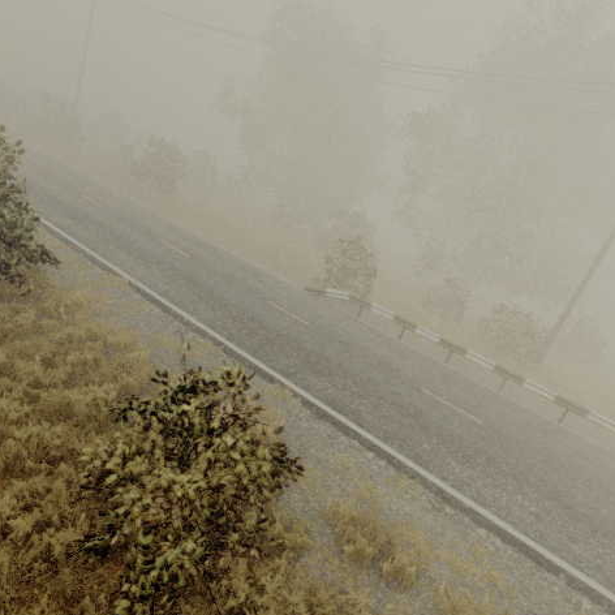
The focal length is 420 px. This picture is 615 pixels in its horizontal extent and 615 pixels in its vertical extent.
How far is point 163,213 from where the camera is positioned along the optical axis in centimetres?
2316

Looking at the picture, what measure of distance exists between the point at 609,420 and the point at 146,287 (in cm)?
1460

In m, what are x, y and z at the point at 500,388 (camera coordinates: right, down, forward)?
(6.77, 2.87, 14.48)

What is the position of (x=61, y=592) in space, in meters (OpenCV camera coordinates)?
(-2.58, 3.00, 4.28)

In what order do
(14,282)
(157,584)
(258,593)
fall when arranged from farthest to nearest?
(14,282), (258,593), (157,584)

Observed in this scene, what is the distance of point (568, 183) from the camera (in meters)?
26.6

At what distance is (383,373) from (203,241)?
1156 centimetres

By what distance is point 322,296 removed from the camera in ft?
58.2

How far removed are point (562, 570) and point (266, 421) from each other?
225 inches

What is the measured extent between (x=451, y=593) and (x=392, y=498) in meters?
1.77

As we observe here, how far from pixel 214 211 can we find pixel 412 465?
23177mm

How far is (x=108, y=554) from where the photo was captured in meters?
4.86

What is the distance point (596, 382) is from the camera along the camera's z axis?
19.1m

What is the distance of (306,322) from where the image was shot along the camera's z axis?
13.7 m

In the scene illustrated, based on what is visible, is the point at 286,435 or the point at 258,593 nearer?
the point at 258,593

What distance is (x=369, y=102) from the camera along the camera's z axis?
33059 mm

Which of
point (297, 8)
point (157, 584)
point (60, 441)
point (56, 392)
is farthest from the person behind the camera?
point (297, 8)

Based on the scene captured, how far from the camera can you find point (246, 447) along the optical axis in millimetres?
3985

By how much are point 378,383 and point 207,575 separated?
716 cm

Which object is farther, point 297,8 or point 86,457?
point 297,8

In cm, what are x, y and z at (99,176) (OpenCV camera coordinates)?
(-1332, -835, 2707)

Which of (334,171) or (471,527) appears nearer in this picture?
(471,527)

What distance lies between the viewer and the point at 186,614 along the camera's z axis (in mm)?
4483
